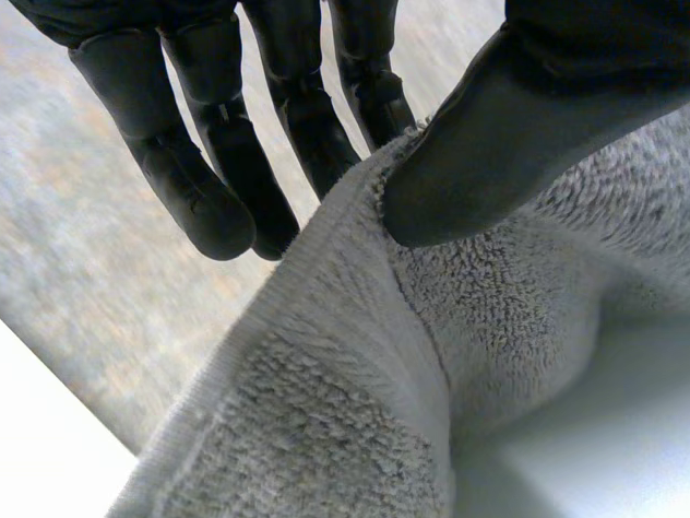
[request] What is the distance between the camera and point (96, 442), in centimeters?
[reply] Roughly 58.6 centimeters from the viewpoint.
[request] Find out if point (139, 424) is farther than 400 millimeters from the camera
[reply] Yes
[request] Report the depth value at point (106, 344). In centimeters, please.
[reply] It's roughly 61.6 centimeters from the lens.
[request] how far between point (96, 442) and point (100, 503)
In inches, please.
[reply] 3.3 inches
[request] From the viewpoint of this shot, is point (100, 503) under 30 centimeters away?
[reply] No
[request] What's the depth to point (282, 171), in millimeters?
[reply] Point (282, 171) sits about 648 millimeters away.
